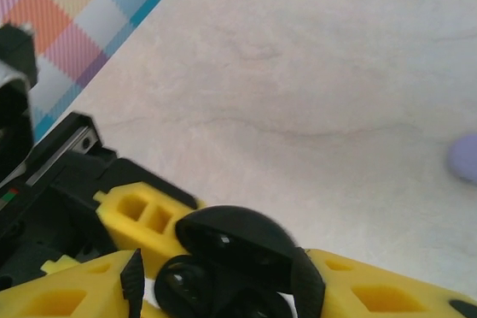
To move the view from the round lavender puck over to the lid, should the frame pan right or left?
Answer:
left
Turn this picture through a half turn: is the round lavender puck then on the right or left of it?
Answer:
left
